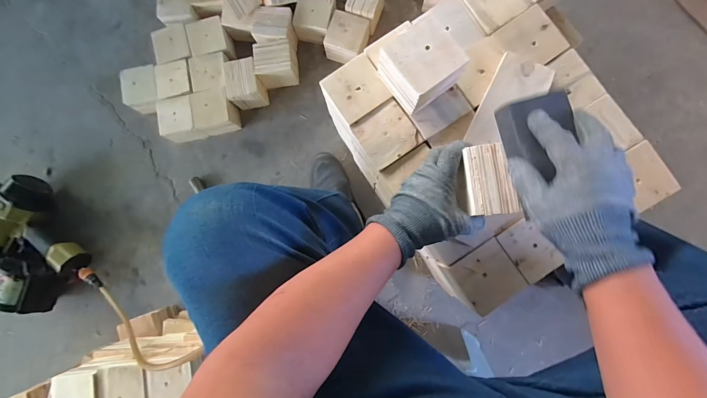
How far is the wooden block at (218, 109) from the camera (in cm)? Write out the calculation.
Edges: (192, 117), (239, 110)
Actual size: about 12.4 cm
Apparent size = sqrt((239 - 192)^2 + (117 - 110)^2) = 48 px
Focal length: about 310 px
Distance from the camera = focal length * actual size / apparent size = 310 * 12.4 / 48 = 80.1 cm
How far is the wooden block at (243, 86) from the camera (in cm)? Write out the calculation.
Edges: (240, 59), (250, 109)
Actual size: about 13.3 cm
Apparent size = sqrt((250 - 240)^2 + (109 - 59)^2) = 51 px
Distance from the camera = focal length * actual size / apparent size = 310 * 13.3 / 51 = 80.8 cm
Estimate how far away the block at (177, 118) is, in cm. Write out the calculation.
Edges: (177, 96), (177, 142)
Actual size: about 12.1 cm
Apparent size = 142 - 96 = 46 px
Distance from the camera = focal length * actual size / apparent size = 310 * 12.1 / 46 = 81.5 cm
